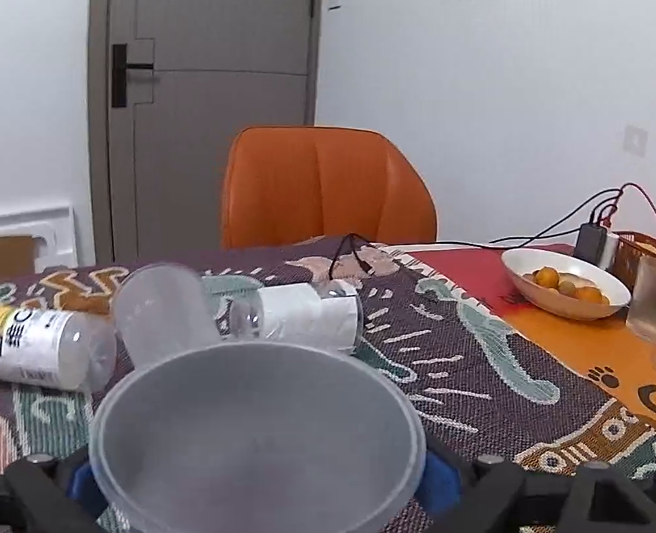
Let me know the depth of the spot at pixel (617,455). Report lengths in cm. Close to 31.7 cm.
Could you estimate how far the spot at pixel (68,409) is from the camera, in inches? Approximately 12.0 in.
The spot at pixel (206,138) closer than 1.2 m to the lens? no
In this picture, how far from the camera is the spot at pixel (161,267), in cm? Depth: 36.9 cm.
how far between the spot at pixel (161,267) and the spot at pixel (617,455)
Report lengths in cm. They're about 39.5 cm apart.
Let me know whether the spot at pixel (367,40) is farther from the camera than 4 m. no
